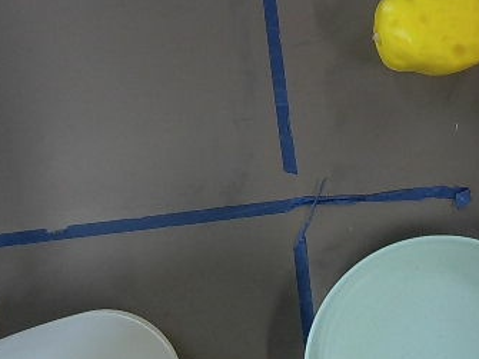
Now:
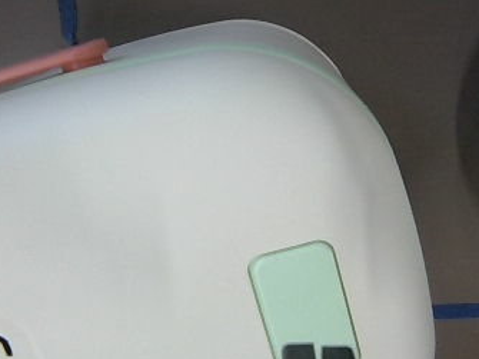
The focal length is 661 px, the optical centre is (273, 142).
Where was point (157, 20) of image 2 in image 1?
[47, 306]
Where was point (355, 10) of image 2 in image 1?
[185, 290]
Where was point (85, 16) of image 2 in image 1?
out of view
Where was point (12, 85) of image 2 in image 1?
out of view
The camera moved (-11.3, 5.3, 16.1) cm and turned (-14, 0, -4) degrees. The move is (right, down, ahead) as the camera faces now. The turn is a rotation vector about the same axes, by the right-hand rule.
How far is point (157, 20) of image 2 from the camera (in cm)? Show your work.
In image 1: (47, 306)
Lens distortion: small
Corrected for the turn = (47, 306) rotated by (14, 0, 4) degrees = (48, 126)
Disparity in x = 48 - 157 = -109 px
Pixels from centre = 48 - 273 = -225 px
Depth = (focal length * move right - pixels from centre * move ahead) / disparity = (661 * (-11.3) - (-225) * 16.1) / (-109) = (-7469.3 - (-3622.5)) / (-109) = -3846.8 / (-109) = 35.3 cm
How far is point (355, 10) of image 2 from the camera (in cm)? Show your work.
In image 1: (185, 290)
Lens distortion: small
Corrected for the turn = (185, 290) rotated by (14, 0, 4) degrees = (183, 120)
Disparity in x = 183 - 355 = -172 px
Pixels from centre = 183 - 273 = -90 px
Depth = (focal length * move right - pixels from centre * move ahead) / disparity = (661 * (-11.3) - (-90) * 16.1) / (-172) = (-7469.3 - (-1449)) / (-172) = -6020.3 / (-172) = 35.0 cm
